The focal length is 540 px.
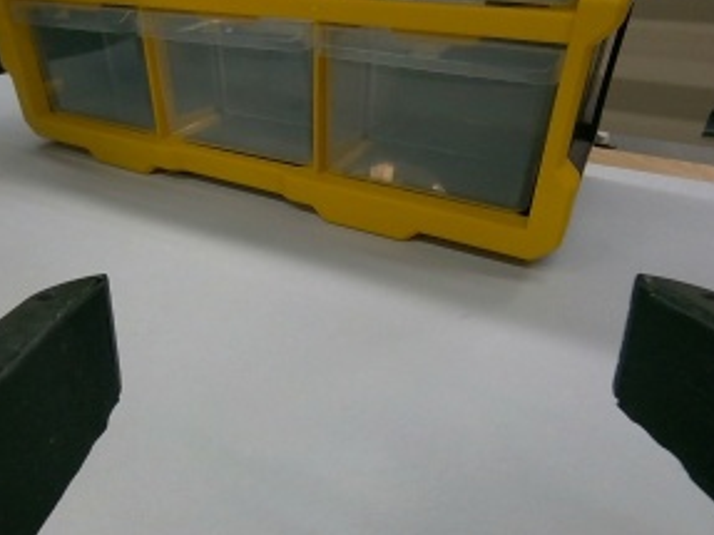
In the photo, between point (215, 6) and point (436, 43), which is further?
point (215, 6)

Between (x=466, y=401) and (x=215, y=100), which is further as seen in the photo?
(x=215, y=100)

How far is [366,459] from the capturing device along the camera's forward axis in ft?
0.590

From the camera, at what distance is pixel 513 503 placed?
0.553 ft

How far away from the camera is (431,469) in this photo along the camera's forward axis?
178 mm

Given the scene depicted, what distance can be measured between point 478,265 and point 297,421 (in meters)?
0.135

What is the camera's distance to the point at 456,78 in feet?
0.844

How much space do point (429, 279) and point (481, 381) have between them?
6.9 centimetres

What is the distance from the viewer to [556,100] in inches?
9.25

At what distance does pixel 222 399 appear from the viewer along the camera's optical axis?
0.198m

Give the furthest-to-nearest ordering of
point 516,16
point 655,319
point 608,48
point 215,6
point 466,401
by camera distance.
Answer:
point 215,6, point 608,48, point 516,16, point 466,401, point 655,319

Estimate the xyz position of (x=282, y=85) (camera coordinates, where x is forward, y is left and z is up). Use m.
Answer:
(0.303, 0.043, 0.103)

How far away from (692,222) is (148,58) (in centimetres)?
34.0

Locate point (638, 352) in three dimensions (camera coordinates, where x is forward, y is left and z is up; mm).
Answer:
(92, -46, -14)

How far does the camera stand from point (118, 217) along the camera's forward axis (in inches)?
12.24

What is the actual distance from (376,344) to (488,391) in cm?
4.8

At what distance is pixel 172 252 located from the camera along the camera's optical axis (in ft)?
0.924

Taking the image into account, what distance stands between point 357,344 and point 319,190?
0.367 ft

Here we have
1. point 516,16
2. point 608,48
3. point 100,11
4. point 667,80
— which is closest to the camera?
point 516,16

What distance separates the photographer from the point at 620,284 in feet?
0.892

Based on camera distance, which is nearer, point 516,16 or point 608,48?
point 516,16

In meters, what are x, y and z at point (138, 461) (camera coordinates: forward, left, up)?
(0.174, 0.072, -0.064)

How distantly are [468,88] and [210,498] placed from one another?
206 mm
